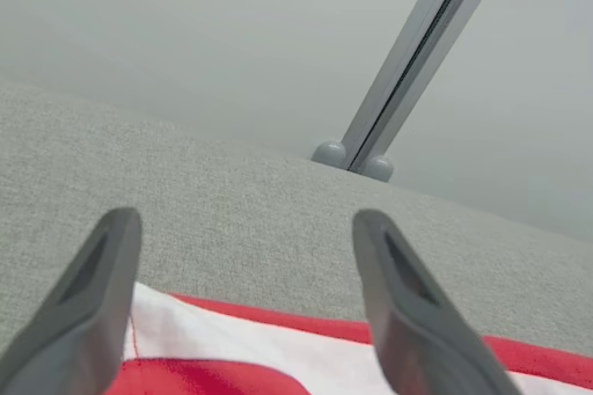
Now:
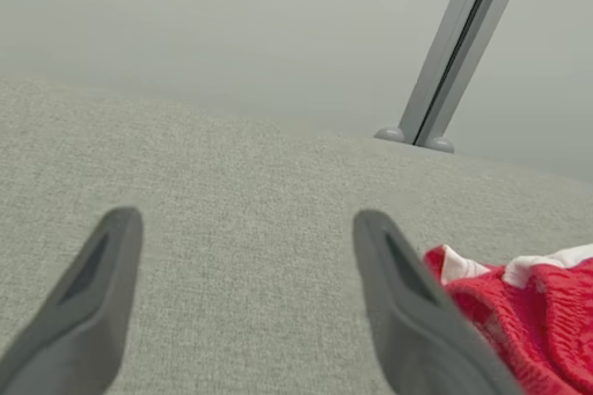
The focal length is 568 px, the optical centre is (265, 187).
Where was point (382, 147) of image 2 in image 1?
[330, 177]
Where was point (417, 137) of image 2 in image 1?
[359, 152]
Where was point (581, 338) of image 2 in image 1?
out of view
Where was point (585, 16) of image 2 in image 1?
[534, 52]
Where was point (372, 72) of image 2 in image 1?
[321, 84]
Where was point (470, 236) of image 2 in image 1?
hidden
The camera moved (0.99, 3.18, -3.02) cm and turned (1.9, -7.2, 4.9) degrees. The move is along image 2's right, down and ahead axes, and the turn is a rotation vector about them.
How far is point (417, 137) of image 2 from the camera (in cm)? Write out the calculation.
Same point in image 1: (359, 152)
Lens distortion: small
Corrected for the turn = (359, 152) rotated by (-1.9, 7.2, -4.9) degrees = (431, 159)
Disparity in y = 159 - 137 = 22 px
Pixels from centre = 159 - 187 = -28 px
Depth = (focal length × move down - pixels from centre × move ahead) / disparity = (568 × 3.18 - (-28) × (-3.02)) / 22 = (1806.24 - 84.56) / 22 = 1721.68 / 22 = 78.3 cm
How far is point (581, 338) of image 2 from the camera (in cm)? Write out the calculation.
Same point in image 1: out of view, so can't triangulate
Depth ≈ 22.3 cm
